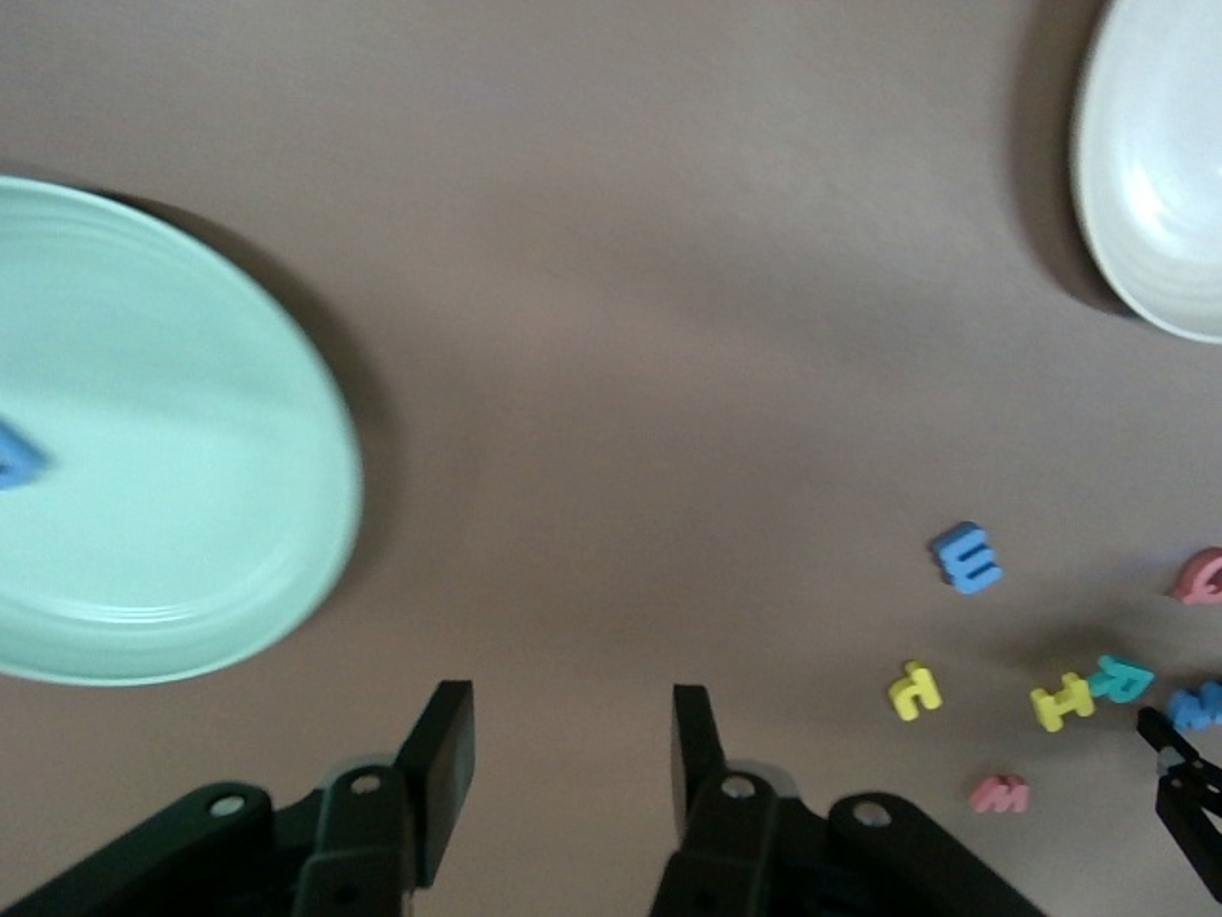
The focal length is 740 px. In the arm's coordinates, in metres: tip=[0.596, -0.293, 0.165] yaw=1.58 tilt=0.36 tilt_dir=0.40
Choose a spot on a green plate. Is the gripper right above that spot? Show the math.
Green plate: at (180, 533)
Going straight down, the gripper lands at: (532, 450)
Gap right in the picture ≈ -0.148 m
Gap up in the picture ≈ -0.024 m
Picture right, in the arm's axes = (cos(yaw), sin(yaw)) = (cos(1.58), sin(1.58)) = (-0.009, 1.000)
Picture up, in the arm's axes = (-sin(yaw), cos(yaw)) = (-1.000, -0.009)
Move = gap right · picture right + gap up · picture up = -0.148 · (-0.009, 1.000) + (-0.024) · (-1.000, -0.009) = (0.025, -0.148) m
Target = tip + move = (0.596, -0.293) + (0.025, -0.148) = (0.621, -0.441) m
Distance to move = √(0.025² + (-0.148)²) = 0.150 m
Lined up (within 0.02 m)? 0.150 ≥ 0.02, so no
